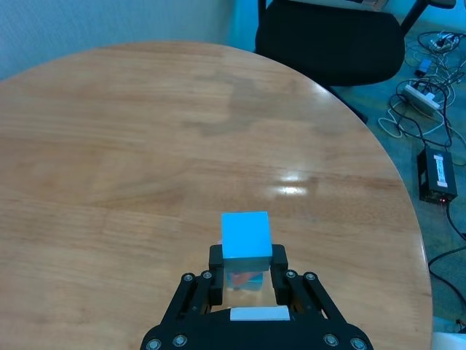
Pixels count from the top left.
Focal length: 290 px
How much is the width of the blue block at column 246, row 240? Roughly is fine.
3 cm
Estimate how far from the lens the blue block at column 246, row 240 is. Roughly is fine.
17 cm
